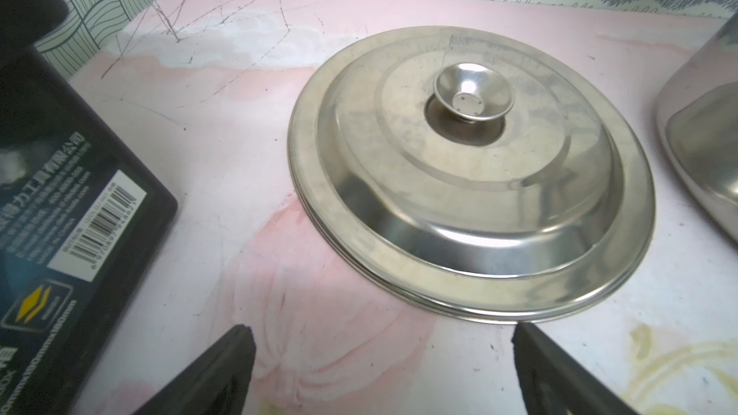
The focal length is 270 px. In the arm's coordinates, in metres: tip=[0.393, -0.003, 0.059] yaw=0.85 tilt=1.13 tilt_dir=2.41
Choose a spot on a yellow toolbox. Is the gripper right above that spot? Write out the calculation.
Yellow toolbox: pixel (63, 222)
Where the gripper would land: (381, 357)
Error right in the image: about -0.120 m
Error up in the image: about 0.033 m
Image right, in the arm's axes = (cos(yaw), sin(yaw)) = (cos(0.85), sin(0.85)) = (0.660, 0.751)
Image up, in the arm's axes = (-sin(yaw), cos(yaw)) = (-0.751, 0.660)
Move = error right * image right + error up * image up = -0.120 * (0.660, 0.751) + 0.033 * (-0.751, 0.660) = (-0.104, -0.068) m
Target = tip + move = (0.393, -0.003) + (-0.104, -0.068) = (0.289, -0.071) m
Length of the move = sqrt((-0.104)^2 + (-0.068)^2) = 0.124 m
Lined up (within 0.02 m)? 0.124 >= 0.02, so no
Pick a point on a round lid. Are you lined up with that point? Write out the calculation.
Round lid: pixel (469, 171)
Where the gripper would land: (381, 357)
Error right in the image: about 0.055 m
Error up in the image: about 0.092 m
Image right, in the arm's axes = (cos(yaw), sin(yaw)) = (cos(0.85), sin(0.85)) = (0.660, 0.751)
Image up, in the arm's axes = (-sin(yaw), cos(yaw)) = (-0.751, 0.660)
Move = error right * image right + error up * image up = 0.055 * (0.660, 0.751) + 0.092 * (-0.751, 0.660) = (-0.033, 0.102) m
Target = tip + move = (0.393, -0.003) + (-0.033, 0.102) = (0.360, 0.099) m
Length of the move = sqrt((-0.033)^2 + 0.102^2) = 0.107 m
Lined up (within 0.02 m)? 0.107 >= 0.02, so no
